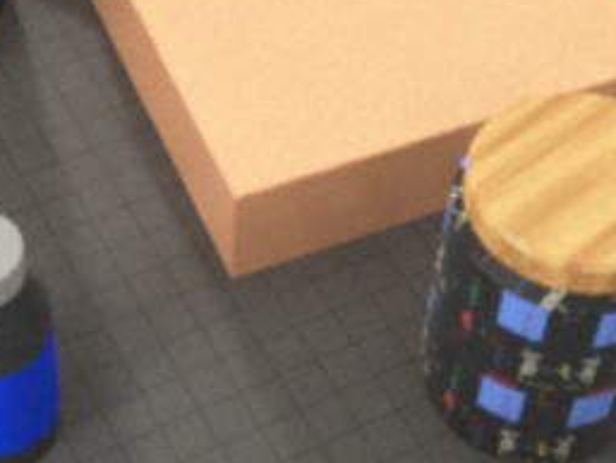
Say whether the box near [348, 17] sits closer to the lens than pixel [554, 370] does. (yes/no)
no
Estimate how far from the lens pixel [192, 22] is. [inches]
27.4 inches from the camera.
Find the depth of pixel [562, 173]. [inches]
Approximately 22.3 inches.
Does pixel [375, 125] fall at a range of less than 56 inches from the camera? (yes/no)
yes
